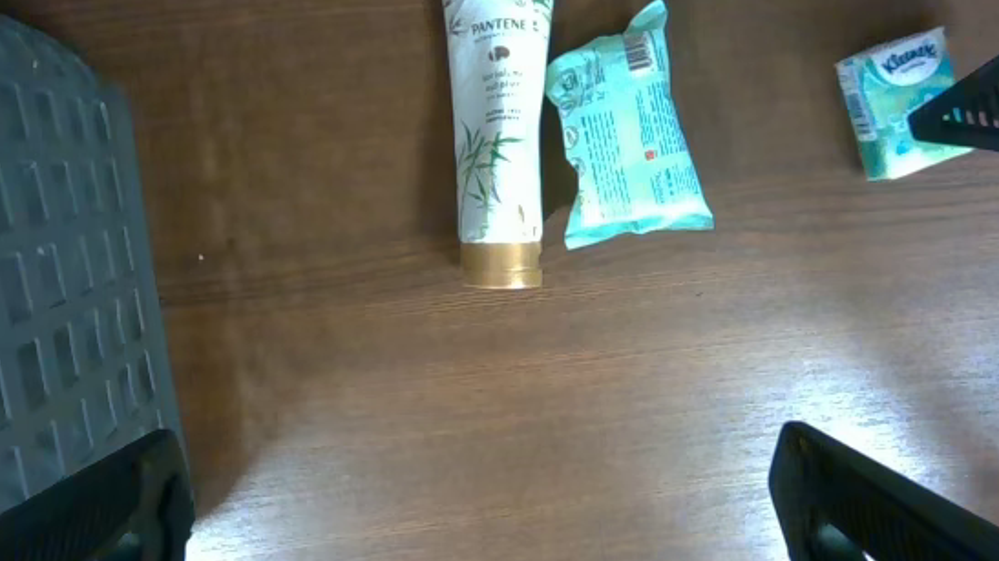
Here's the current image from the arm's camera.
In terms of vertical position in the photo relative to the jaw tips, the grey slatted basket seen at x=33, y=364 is further up.
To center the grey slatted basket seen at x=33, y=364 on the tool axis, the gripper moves 185 mm to the left and 77 mm down.
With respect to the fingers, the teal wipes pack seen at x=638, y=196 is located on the right.
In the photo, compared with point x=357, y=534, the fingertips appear higher.
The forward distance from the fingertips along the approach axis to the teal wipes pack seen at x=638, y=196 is 242 mm.
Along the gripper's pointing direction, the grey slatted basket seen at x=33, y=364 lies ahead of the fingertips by 125 mm.
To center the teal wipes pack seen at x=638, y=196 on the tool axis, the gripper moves 87 mm to the right and 48 mm down.
